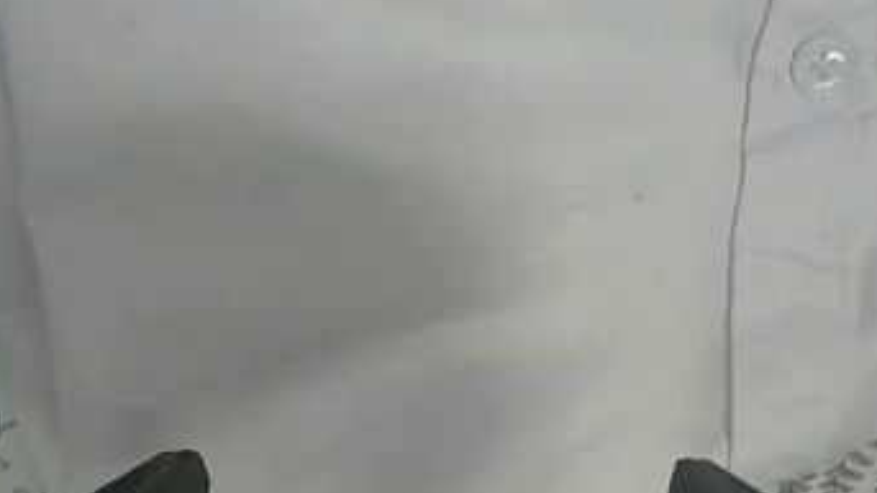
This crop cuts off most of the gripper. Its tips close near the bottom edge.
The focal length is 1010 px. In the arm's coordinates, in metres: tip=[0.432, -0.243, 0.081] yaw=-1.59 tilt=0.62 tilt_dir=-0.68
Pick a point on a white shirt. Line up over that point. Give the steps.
White shirt: pixel (416, 119)
Where the gripper would land: (325, 348)
Error right in the image ~ 0.020 m
Error up in the image ~ 0.042 m
Image right, in the arm's axes = (cos(yaw), sin(yaw)) = (cos(-1.59), sin(-1.59)) = (-0.019, -1.000)
Image up, in the arm's axes = (-sin(yaw), cos(yaw)) = (1.000, -0.019)
Move = error right * image right + error up * image up = 0.020 * (-0.019, -1.000) + 0.042 * (1.000, -0.019) = (0.042, -0.021) m
New position = tip + move = (0.432, -0.243) + (0.042, -0.021) = (0.474, -0.264) m
Length of the move = sqrt(0.042**2 + (-0.021)**2) = 0.047 m
Lined up before moving (within 0.02 m)? 0.047 >= 0.02, so no
